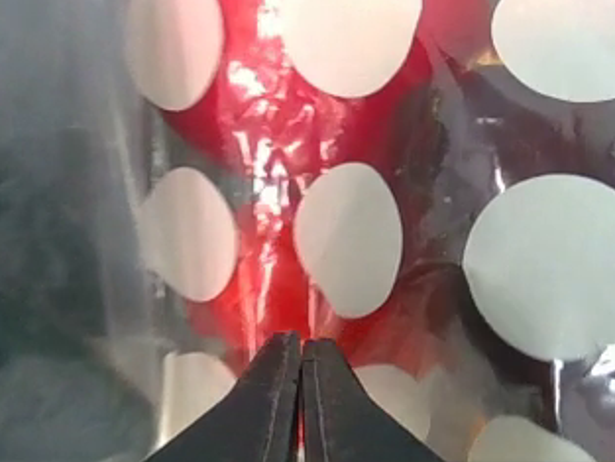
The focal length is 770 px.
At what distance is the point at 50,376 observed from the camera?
14.6 cm

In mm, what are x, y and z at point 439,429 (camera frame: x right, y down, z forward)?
(25, 38, 146)

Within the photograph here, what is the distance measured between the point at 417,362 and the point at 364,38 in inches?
2.45

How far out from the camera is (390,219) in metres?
0.148

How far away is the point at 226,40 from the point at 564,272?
0.078 m

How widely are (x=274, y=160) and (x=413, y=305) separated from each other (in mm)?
39

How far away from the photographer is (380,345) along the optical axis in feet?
0.480

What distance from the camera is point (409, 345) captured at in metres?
0.147

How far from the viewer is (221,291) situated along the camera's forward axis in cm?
15.5

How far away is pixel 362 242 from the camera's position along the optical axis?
14.7cm

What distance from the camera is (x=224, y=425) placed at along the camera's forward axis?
0.096 m

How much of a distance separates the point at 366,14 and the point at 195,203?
5.0 cm

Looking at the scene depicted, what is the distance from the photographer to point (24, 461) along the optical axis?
14.2cm

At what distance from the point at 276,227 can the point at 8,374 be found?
5.7cm

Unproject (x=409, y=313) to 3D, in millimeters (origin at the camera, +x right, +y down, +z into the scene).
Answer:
(19, 16, 147)

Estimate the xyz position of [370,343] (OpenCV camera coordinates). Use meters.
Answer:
(0.012, 0.021, 0.146)

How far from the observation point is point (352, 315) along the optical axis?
0.146 m

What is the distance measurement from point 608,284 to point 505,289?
0.063 feet
